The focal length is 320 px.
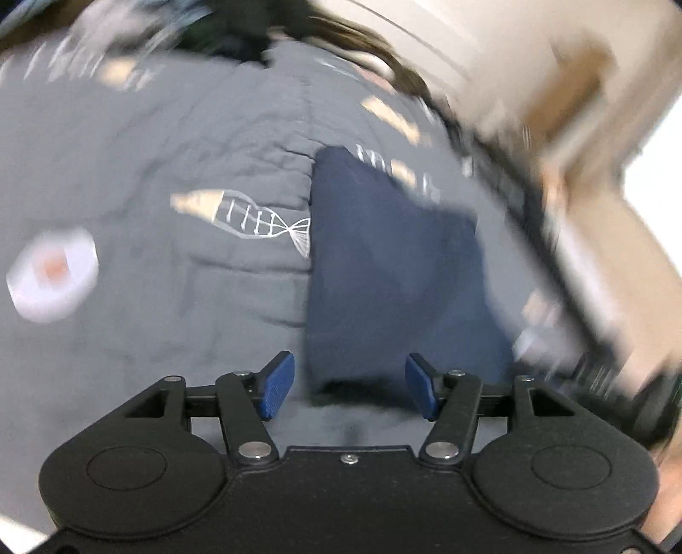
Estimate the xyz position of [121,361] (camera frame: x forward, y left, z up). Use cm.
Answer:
(14.3, 12.9, -4.5)

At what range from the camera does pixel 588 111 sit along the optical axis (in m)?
1.45

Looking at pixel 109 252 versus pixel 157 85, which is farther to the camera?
pixel 157 85

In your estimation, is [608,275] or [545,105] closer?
[608,275]

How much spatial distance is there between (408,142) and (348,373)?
0.71 metres

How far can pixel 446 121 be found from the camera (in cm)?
123.6

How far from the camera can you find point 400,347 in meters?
0.24

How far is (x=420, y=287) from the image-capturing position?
30.9 cm

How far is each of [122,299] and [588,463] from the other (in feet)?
0.75

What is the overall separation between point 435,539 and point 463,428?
0.116 feet

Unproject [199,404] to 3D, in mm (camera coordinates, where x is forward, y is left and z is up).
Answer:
(88, 48, -39)

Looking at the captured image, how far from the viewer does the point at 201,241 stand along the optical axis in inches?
8.92

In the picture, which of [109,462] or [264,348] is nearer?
[109,462]

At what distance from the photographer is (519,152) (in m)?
1.82

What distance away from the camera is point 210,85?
16.05 inches

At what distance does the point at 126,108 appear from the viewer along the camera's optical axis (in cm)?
26.9

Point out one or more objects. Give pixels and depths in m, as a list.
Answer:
- navy blue garment (392, 264): 0.310 m
- blurred beige box (570, 87): 1.478 m
- grey bed cover (141, 141): 0.252 m

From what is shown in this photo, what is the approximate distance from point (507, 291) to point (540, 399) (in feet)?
1.55
